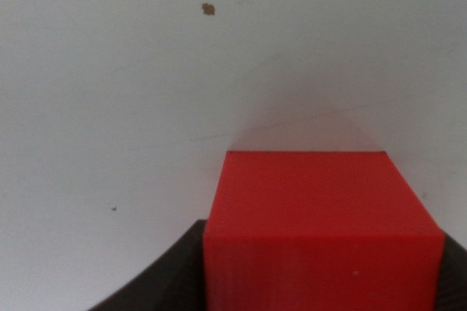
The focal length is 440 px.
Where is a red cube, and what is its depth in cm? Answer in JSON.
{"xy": [325, 237], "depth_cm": 9.1}
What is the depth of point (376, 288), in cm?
9.5
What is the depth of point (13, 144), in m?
0.125
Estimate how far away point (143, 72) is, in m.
0.121
